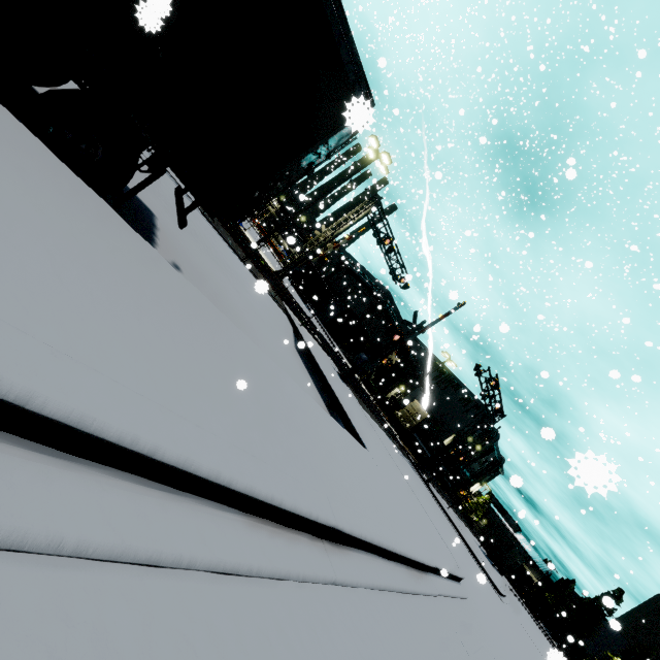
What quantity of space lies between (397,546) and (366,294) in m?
46.3

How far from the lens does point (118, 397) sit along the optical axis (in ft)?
5.73

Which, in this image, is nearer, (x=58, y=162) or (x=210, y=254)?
(x=58, y=162)

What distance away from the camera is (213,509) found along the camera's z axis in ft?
7.23

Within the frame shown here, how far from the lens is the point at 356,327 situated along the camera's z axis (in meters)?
49.8

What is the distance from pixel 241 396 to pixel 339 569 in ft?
6.55

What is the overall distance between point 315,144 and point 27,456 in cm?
472

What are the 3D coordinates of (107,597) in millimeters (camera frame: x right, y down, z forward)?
(-950, 1144, 1410)

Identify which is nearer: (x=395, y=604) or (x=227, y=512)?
(x=227, y=512)

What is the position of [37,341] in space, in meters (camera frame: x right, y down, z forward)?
(-1.34, 0.05, 1.51)

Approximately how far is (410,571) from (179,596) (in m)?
5.37

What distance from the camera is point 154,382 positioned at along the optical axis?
86.4 inches

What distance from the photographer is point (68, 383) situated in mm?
1530

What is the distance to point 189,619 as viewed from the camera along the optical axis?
65.7 inches

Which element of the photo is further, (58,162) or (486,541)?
(486,541)

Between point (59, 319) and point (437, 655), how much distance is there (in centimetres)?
605

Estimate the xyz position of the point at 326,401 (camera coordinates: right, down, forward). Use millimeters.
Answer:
(-122, 2418, 11133)

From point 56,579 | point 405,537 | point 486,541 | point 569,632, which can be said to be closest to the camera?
point 56,579

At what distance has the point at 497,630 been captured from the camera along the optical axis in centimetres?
1121

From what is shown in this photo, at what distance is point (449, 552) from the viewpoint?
10.7m

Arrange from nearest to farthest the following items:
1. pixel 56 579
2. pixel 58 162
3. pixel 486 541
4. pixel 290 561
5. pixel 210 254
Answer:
pixel 56 579 < pixel 290 561 < pixel 58 162 < pixel 210 254 < pixel 486 541

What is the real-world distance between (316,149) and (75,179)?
321 cm

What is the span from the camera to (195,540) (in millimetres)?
1906
